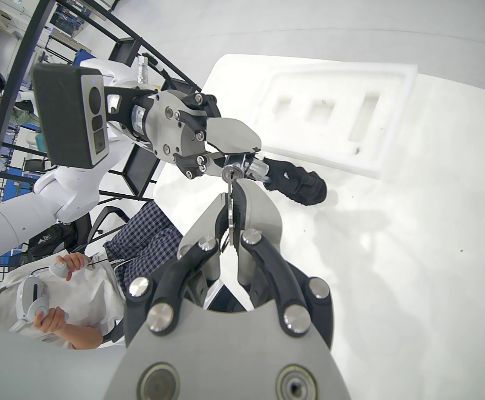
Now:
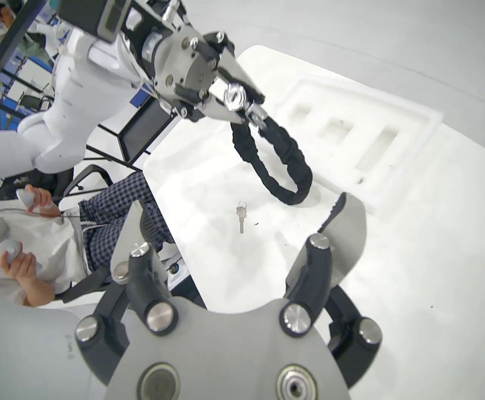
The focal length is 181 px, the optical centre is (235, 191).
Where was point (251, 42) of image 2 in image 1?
[218, 53]
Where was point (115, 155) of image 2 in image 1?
[124, 192]
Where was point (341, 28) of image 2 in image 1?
[300, 11]
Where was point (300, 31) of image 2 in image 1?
[263, 27]
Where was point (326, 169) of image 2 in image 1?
[321, 149]
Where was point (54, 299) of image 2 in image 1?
[103, 341]
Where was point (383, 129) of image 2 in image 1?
[364, 96]
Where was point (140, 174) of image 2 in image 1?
[152, 203]
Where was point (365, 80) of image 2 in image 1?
[338, 54]
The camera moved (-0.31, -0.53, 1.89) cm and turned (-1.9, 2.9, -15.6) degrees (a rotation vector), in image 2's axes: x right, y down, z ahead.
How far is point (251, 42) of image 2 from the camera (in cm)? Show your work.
Same point in image 1: (218, 53)
Lens distortion: too large to triangulate
Depth by eye ≈ 157.0 cm
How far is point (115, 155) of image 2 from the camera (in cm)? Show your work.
Same point in image 1: (124, 192)
Lens distortion: small
With the camera's turn undone = (124, 192) rotated by (1.9, -2.9, 15.6) degrees = (116, 154)
Parallax in x = 116 - 115 = 1 px, too small to triangulate
Depth by eye ≈ 197.9 cm
